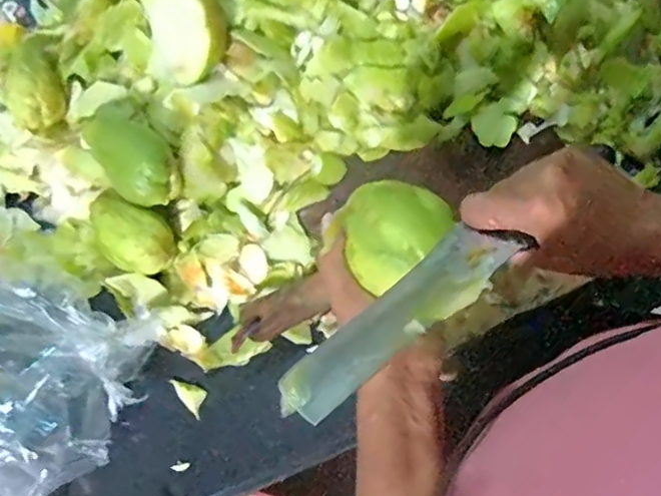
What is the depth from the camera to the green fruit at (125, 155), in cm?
59.3
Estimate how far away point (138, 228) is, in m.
0.590
